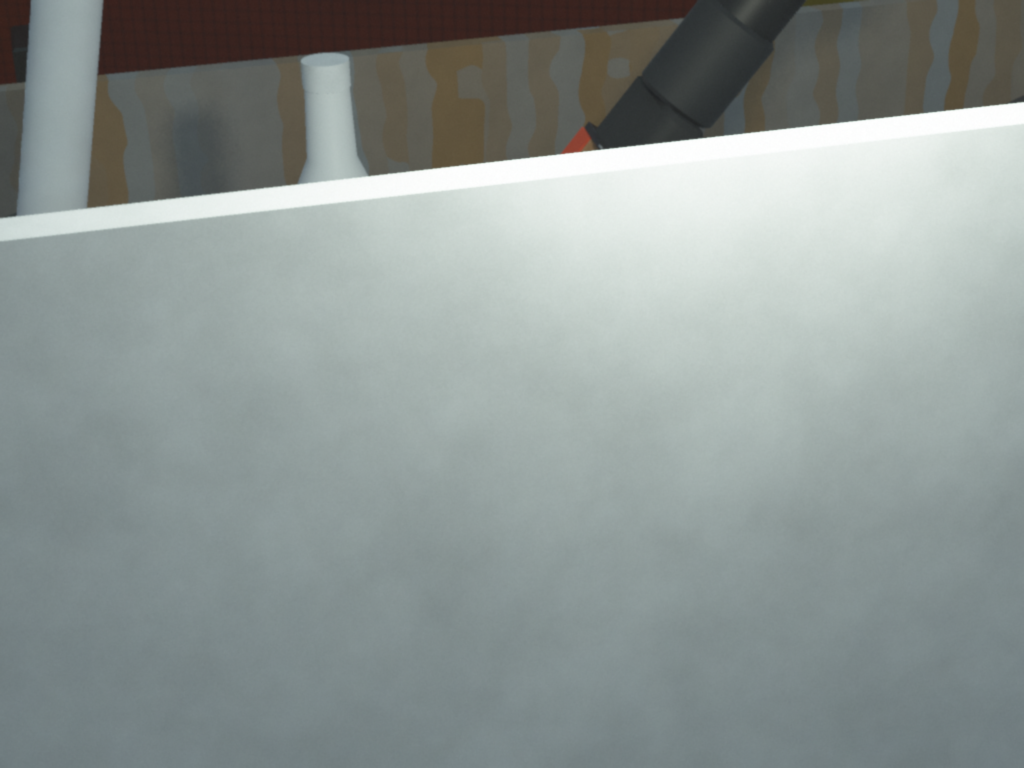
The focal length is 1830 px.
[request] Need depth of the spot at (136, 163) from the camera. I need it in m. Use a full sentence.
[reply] In camera coordinates, the spot at (136, 163) has a depth of 1.626 m.
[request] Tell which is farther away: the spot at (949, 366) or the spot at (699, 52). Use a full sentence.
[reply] Given the spot at (949, 366) and the spot at (699, 52), the farther one from the lens is the spot at (699, 52).
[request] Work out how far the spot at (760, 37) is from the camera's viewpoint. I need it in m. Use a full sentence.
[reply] Relative to the camera, the spot at (760, 37) sits at a depth of 1.184 m.
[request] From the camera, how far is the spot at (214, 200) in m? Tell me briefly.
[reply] The spot at (214, 200) sits 0.584 m from the camera.
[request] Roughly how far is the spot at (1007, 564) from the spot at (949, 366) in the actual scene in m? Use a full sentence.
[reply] Measured point to point, the spot at (1007, 564) and the spot at (949, 366) are 0.096 m apart.
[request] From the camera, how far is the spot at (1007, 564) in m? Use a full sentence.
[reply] From the viewpoint of this photo, the spot at (1007, 564) is 0.715 m away.
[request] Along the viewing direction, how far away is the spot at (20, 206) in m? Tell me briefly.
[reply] The depth of the spot at (20, 206) is 1.357 m.
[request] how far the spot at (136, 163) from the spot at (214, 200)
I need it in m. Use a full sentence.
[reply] The vector from the spot at (136, 163) to the spot at (214, 200) has a length of 1.078 m.
